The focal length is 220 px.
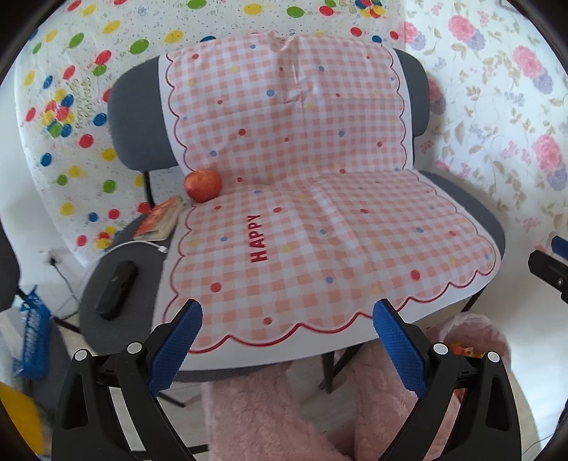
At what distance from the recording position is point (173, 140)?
382 mm

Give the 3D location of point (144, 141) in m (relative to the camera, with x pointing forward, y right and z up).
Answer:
(0.364, -0.308, 0.218)

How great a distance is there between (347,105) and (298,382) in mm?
753

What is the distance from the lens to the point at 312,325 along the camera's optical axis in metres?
0.221

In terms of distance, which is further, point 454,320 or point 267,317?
point 454,320

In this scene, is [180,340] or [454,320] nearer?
[180,340]

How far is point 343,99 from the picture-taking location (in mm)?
396

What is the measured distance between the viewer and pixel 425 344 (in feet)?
0.219

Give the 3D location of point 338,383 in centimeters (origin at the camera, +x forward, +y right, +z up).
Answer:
(54.4, 15.6, -42.7)

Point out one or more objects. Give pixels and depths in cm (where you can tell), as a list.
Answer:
- red apple (203,185): 41.0 cm
- small book (159,222): 34.4 cm
- white cable (163,249)
- blue basket (30,337)
- black case (116,289): 23.6 cm
- pink checked cloth (319,219): 34.8 cm

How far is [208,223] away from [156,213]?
0.119 metres

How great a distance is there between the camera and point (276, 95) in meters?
0.361

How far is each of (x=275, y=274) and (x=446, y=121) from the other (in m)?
0.791

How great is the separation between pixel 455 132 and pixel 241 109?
2.306 feet

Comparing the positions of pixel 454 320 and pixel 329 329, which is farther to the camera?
pixel 454 320

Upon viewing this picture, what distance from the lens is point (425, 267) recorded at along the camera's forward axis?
0.859 ft

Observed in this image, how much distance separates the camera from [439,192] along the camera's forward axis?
0.414 meters

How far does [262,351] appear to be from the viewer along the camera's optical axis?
20.5cm
